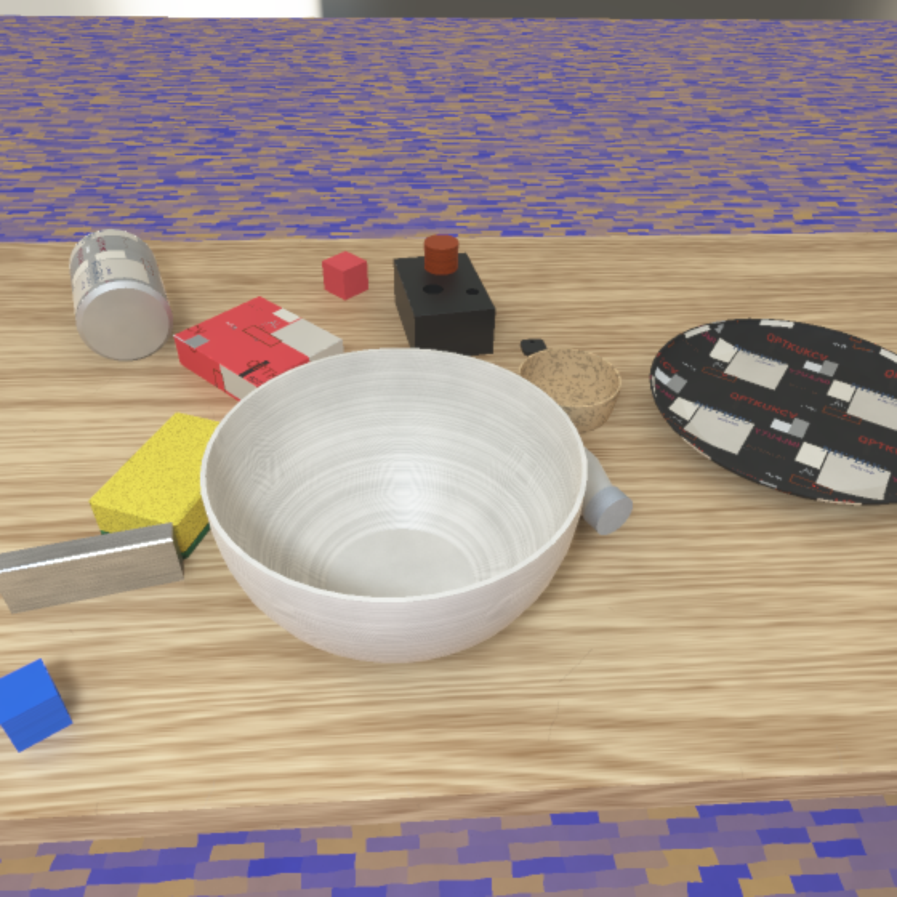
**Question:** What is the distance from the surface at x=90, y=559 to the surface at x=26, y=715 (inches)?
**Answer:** 4 in.

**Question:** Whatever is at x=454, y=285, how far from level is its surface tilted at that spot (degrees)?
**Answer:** 0 deg.

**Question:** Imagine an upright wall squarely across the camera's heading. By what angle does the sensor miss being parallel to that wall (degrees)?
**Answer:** 40 deg.

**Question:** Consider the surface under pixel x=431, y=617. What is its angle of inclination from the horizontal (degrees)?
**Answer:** 87 deg.

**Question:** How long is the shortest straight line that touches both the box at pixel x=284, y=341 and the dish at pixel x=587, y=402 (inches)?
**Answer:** 6 in.

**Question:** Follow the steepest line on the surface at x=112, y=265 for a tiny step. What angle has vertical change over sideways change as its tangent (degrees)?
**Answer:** 2 deg.

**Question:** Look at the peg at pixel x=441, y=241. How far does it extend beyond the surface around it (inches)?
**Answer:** 1 in.

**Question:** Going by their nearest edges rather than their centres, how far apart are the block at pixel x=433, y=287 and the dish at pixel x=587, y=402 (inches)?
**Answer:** 2 in.

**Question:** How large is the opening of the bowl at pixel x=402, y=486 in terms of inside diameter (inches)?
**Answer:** 8 in.

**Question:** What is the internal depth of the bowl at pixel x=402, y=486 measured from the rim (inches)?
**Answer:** 4 in.

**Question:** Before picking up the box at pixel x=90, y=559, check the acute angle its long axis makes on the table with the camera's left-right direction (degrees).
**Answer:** 16 deg.

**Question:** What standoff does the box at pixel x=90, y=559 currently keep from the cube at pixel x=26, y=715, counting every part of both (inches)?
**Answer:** 2 in.

